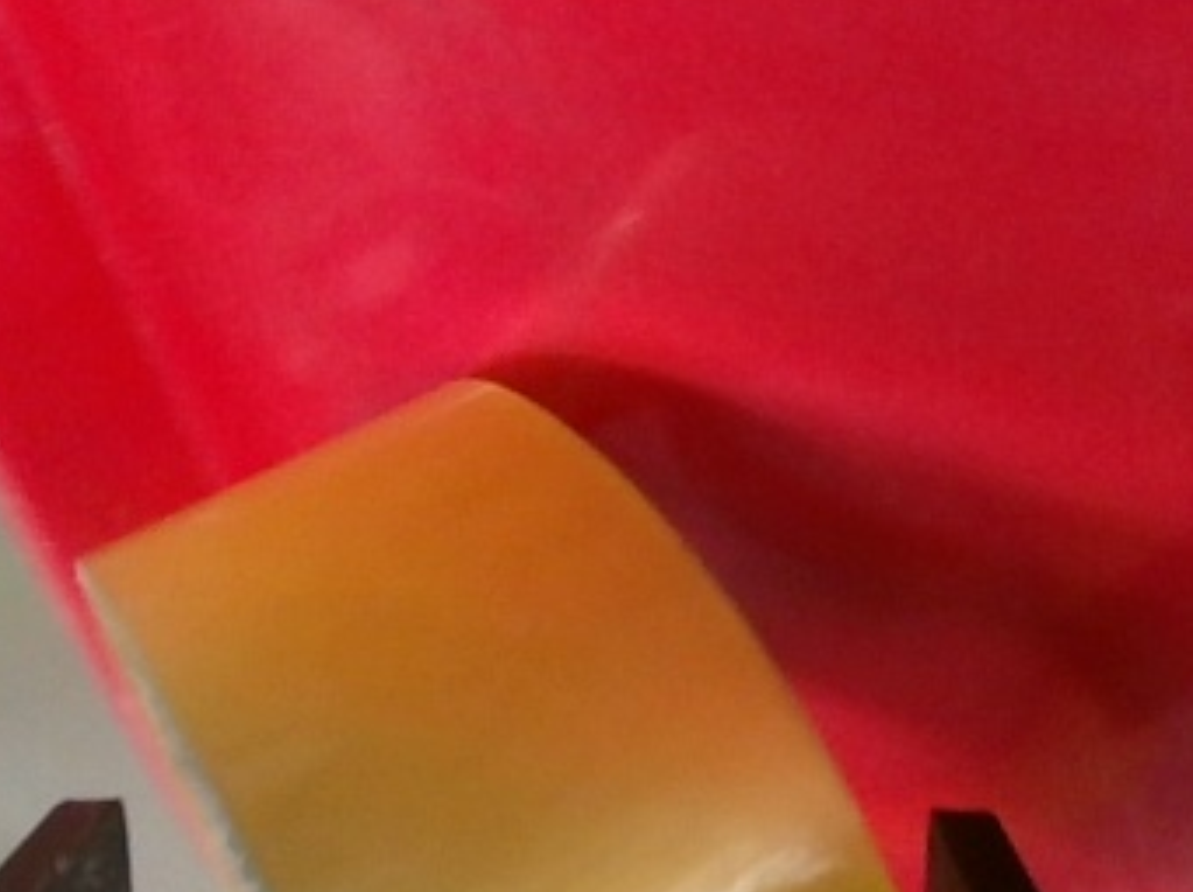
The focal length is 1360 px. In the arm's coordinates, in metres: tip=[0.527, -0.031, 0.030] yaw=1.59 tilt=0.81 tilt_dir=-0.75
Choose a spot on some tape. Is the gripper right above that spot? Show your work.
Tape: at (554, 732)
Going straight down, the gripper lands at: (695, 660)
Gap right in the image ≈ 0.012 m, ignoring height (the point only appears left of the landing spot because of the viewpoint)
Gap up in the image ≈ 0.043 m, ignoring height (the point only appears below the landing spot because of the viewpoint)
Image right, in the arm's axes = (cos(yaw), sin(yaw)) = (cos(1.59), sin(1.59)) = (-0.019, 1.000)
Image up, in the arm's axes = (-sin(yaw), cos(yaw)) = (-1.000, -0.019)
Move = gap right * image right + gap up * image up = 0.012 * (-0.019, 1.000) + 0.043 * (-1.000, -0.019) = (-0.043, 0.011) m
Target = tip + move = (0.527, -0.031) + (-0.043, 0.011) = (0.484, -0.020) m
Length of the move = sqrt((-0.043)^2 + 0.011^2) = 0.044 m
Lined up (within 0.02 m)? 0.044 >= 0.02, so no
